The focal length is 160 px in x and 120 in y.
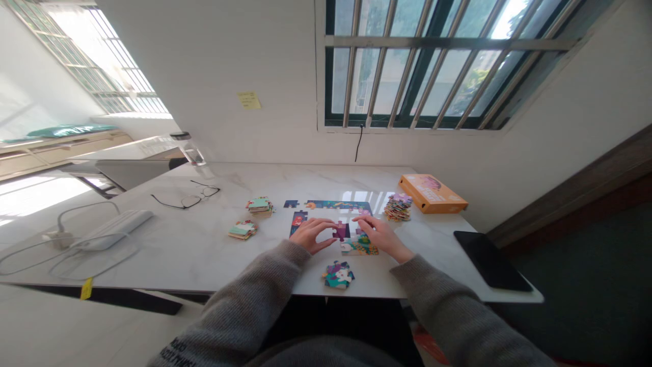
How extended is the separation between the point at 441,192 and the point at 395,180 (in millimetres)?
218

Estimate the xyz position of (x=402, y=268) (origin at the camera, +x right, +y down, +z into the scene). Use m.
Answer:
(0.147, 0.216, 0.315)

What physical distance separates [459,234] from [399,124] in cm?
69.9

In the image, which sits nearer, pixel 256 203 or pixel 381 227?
pixel 381 227

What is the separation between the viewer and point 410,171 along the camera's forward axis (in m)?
0.837

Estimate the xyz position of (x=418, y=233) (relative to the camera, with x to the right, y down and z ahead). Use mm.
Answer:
(267, 185, 471)

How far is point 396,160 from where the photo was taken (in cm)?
83.2

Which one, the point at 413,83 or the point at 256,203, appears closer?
the point at 256,203

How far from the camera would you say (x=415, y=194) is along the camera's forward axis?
58.2 centimetres

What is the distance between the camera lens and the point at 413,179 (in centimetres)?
64.1

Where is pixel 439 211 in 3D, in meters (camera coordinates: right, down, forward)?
(0.365, 0.113, 0.522)

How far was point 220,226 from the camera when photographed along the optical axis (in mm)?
470

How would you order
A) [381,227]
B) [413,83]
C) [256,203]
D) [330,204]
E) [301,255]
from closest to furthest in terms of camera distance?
1. [301,255]
2. [381,227]
3. [256,203]
4. [330,204]
5. [413,83]

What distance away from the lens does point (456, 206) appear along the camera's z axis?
511 mm

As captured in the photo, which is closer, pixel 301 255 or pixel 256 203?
pixel 301 255

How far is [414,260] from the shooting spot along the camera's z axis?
313 mm

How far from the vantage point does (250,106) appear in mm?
675

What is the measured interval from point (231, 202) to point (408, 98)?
38.32 inches

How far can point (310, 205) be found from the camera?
0.566m

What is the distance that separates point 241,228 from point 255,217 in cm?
6.6

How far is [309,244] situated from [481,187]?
95.5 centimetres

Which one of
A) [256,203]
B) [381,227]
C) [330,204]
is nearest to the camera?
[381,227]

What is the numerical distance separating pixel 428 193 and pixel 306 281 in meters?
0.496
